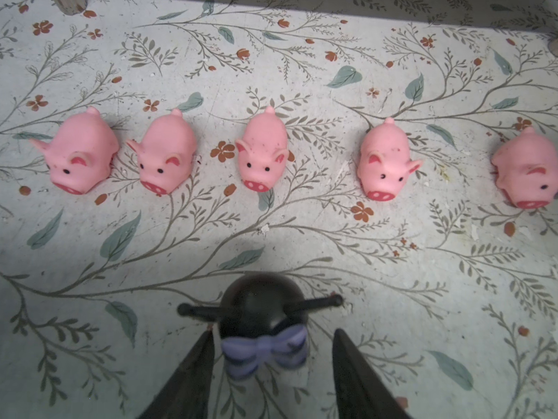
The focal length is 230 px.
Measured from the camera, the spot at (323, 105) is 19.0 cm away.
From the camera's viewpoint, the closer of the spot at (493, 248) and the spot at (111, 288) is the spot at (111, 288).
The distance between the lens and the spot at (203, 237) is 14.7 cm.
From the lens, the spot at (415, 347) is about 13.5 cm away.
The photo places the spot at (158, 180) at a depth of 13.9 cm.
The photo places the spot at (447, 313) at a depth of 14.3 cm.
